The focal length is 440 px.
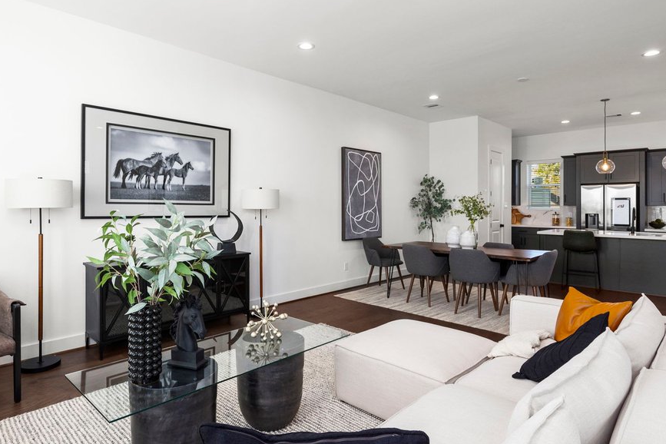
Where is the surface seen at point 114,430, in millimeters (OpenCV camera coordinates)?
(-1185, 1128, 2421)

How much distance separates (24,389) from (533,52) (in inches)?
203

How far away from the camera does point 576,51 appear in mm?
4379

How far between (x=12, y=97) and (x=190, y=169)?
61.6 inches

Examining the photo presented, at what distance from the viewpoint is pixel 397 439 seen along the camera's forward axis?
33.1 inches

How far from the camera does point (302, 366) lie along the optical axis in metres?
2.40

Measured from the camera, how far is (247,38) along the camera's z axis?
160 inches

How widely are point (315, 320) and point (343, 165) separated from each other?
94.6 inches

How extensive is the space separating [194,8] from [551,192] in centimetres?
786

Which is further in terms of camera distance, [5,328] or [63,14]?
[63,14]

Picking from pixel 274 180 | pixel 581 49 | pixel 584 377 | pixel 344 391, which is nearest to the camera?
pixel 584 377

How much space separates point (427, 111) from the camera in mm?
7014

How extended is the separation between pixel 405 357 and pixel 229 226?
2978 millimetres

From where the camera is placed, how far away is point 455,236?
19.2 feet

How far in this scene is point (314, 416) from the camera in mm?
2523

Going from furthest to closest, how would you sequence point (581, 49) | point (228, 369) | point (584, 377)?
point (581, 49) → point (228, 369) → point (584, 377)

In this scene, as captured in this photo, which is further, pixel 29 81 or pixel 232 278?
pixel 232 278

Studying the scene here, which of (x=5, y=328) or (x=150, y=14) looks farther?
(x=150, y=14)

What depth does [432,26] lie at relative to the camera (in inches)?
151

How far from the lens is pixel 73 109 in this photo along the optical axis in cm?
364

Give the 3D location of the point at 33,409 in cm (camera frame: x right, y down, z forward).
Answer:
(-180, 112, 267)

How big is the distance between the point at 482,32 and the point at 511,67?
3.79ft

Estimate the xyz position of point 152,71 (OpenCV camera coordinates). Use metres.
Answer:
(-1.71, -1.43, 4.12)
